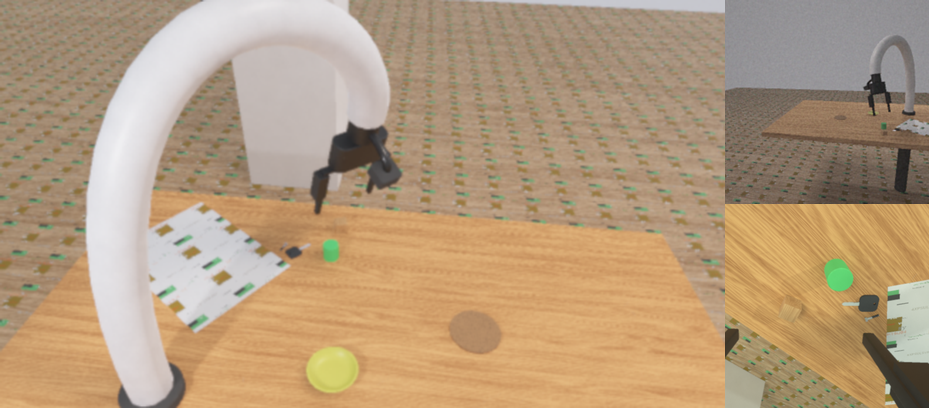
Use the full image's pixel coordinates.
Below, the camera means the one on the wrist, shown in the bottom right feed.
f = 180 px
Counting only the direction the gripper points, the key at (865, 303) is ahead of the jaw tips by 0.107 metres.
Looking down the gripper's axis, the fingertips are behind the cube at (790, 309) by 0.084 metres.
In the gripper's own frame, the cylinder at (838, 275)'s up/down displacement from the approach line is 0.047 metres up.
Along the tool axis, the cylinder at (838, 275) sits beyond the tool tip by 0.059 metres.
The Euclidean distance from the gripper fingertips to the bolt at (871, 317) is 0.157 metres.
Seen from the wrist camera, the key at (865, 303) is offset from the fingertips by 0.093 metres right.
